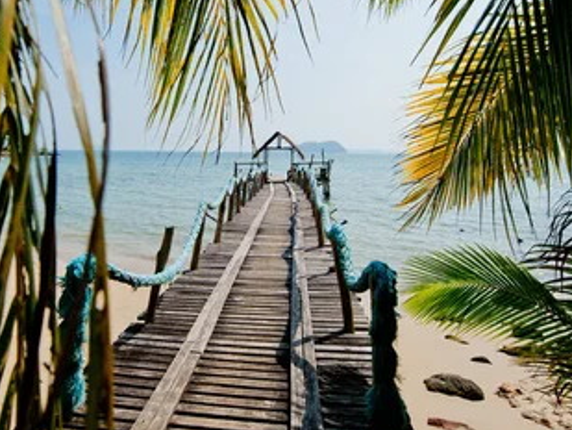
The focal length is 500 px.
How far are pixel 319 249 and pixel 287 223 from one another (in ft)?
13.7

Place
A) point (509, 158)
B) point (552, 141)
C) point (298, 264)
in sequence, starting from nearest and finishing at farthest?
point (552, 141)
point (509, 158)
point (298, 264)

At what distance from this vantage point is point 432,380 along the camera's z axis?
908 centimetres

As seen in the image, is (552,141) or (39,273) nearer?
(39,273)

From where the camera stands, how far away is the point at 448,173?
3.21 m

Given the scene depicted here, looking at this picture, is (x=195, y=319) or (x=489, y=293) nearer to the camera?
(x=489, y=293)

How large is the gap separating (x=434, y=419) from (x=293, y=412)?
14.1 ft

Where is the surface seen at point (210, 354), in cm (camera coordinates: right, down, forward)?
(-82, 143, 528)

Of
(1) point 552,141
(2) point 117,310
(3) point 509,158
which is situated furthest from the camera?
(2) point 117,310

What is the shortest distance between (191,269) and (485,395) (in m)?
5.19

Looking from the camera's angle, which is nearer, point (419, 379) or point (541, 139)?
point (541, 139)

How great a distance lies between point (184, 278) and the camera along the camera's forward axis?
8.27 meters

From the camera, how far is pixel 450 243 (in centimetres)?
2624

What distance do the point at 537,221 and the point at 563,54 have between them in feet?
121

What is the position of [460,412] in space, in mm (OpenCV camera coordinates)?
(2466, 2847, 8090)

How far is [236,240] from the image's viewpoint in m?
12.2

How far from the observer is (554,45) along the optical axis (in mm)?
1906

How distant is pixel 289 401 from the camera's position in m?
4.32

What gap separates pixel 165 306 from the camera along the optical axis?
6.86m

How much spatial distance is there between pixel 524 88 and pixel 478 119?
2.44 feet

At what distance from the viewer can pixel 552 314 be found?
3.74m

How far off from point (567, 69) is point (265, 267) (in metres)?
7.72

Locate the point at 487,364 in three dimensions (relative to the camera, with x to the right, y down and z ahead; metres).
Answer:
(3.75, 2.80, 10.56)
